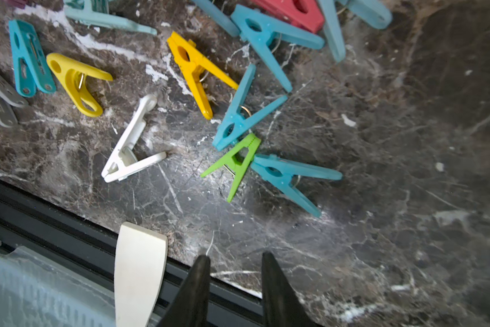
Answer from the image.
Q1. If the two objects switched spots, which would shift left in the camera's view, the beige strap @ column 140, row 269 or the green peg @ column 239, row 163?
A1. the green peg

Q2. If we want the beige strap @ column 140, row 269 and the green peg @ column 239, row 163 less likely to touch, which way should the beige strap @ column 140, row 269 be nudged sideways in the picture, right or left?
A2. left

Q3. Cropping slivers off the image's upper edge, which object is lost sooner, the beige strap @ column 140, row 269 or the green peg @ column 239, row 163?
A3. the green peg

